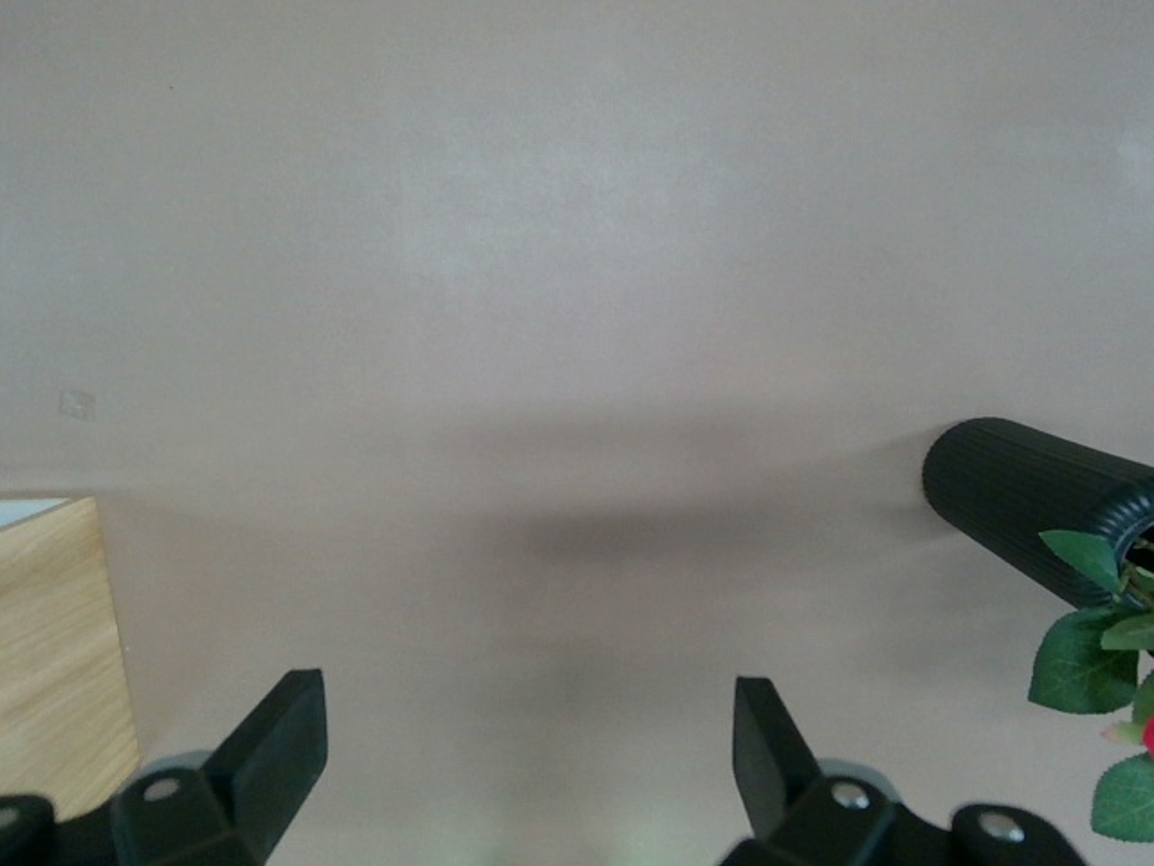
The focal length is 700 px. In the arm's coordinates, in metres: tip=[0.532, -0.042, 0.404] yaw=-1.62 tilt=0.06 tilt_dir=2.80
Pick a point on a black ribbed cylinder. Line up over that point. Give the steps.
Black ribbed cylinder: at (1028, 497)
Going straight down, the gripper lands at: (572, 421)
Error right in the image ≈ 0.291 m
Error up in the image ≈ -0.032 m
Image right, in the arm's axes = (cos(yaw), sin(yaw)) = (cos(-1.62), sin(-1.62)) = (-0.049, -0.999)
Image up, in the arm's axes = (-sin(yaw), cos(yaw)) = (0.999, -0.049)
Move = error right × image right + error up × image up = 0.291 × (-0.049, -0.999) + (-0.032) × (0.999, -0.049) = (-0.046, -0.289) m
Goal = tip + move = (0.532, -0.042) + (-0.046, -0.289) = (0.486, -0.331) m
Distance to move = √((-0.046)² + (-0.289)²) = 0.293 m
Lined up before the move (within 0.02 m)? 0.293 ≥ 0.02, so no
